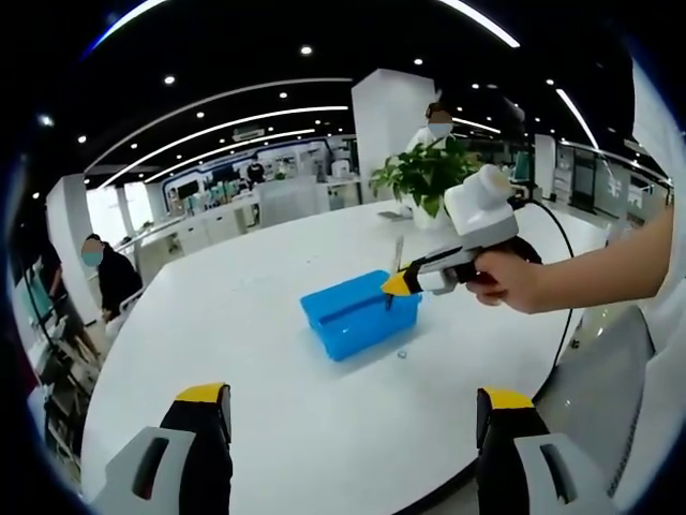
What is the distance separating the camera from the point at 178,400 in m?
0.06

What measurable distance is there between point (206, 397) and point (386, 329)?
286mm

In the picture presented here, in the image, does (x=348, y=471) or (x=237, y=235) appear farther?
(x=237, y=235)

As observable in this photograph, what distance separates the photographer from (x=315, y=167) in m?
3.00

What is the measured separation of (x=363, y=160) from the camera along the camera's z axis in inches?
125.93

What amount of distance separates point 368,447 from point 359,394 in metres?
0.08

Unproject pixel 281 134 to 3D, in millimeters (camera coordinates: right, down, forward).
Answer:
(-1681, -3242, 4181)

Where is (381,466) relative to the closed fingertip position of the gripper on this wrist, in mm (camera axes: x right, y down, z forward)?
(23, 139, 60)

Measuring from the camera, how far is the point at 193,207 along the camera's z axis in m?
3.90

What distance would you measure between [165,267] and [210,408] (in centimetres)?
114.7

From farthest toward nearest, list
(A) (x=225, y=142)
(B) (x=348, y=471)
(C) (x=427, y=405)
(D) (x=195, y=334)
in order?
(A) (x=225, y=142) → (D) (x=195, y=334) → (C) (x=427, y=405) → (B) (x=348, y=471)

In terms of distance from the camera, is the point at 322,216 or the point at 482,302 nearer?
the point at 482,302

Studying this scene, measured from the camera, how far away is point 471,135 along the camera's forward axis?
3.93 meters

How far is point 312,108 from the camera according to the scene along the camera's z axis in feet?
11.79

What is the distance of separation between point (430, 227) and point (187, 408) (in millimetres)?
826

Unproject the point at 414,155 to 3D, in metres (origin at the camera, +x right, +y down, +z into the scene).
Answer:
(0.195, -0.408, 0.655)

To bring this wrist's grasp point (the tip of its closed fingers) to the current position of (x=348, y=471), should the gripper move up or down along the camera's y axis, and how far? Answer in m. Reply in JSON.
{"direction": "down", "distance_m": 0.145}

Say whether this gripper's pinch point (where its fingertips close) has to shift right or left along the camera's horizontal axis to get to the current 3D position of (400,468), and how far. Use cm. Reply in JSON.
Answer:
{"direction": "right", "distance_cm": 4.3}

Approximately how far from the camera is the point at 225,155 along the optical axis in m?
4.07

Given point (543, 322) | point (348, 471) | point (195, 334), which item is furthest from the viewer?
point (195, 334)

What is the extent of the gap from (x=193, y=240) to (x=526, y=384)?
9.748 feet

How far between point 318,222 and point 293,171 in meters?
4.34

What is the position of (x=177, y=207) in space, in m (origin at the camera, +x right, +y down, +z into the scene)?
(-4.004, -1.579, 3.734)

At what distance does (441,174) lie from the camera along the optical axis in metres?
0.61

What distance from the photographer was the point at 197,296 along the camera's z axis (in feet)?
1.75

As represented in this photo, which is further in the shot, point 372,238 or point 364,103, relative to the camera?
point 364,103

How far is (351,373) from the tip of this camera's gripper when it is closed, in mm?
195
